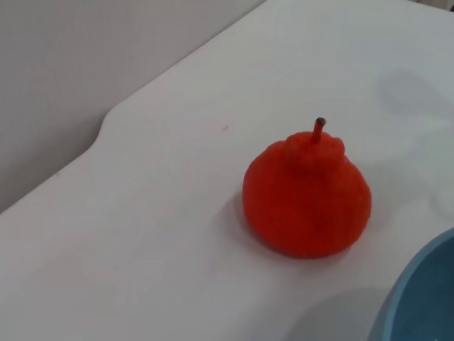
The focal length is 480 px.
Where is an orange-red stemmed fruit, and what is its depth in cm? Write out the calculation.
Location: (307, 197)
Edge pixels: (272, 145), (336, 252)
Apparent span = sqrt((336 - 272)**2 + (252 - 145)**2) = 125 px
Actual span ~ 8.0 cm
Depth = focal length * actual span / apparent span = 480 * 8.0 / 125 = 30.7 cm
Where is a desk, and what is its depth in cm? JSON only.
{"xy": [153, 221], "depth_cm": 33.8}
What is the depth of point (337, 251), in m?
0.31
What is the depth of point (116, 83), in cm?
43.0
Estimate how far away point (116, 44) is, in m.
0.41
